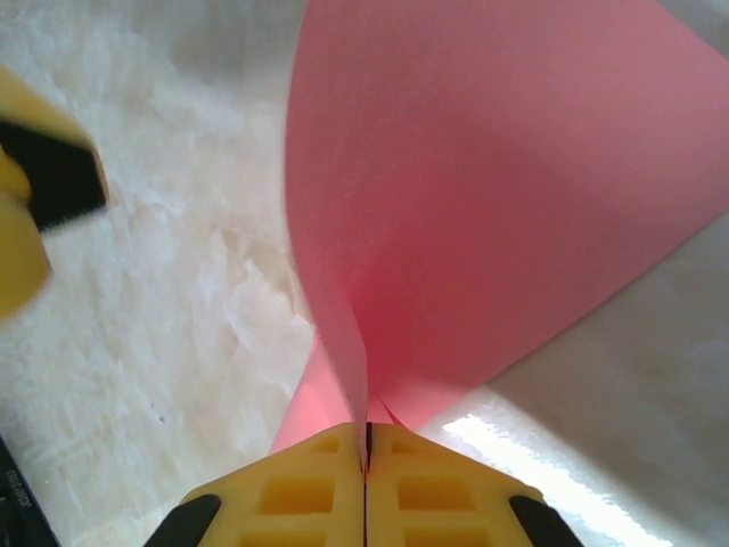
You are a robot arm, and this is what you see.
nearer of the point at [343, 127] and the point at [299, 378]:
The point at [343, 127].
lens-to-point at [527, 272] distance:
10.0 centimeters.
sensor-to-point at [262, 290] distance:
15.8 centimeters.
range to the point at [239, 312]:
16.7 centimeters.
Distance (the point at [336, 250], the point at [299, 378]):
4.7 centimeters.
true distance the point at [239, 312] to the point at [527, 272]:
10.7 centimeters.
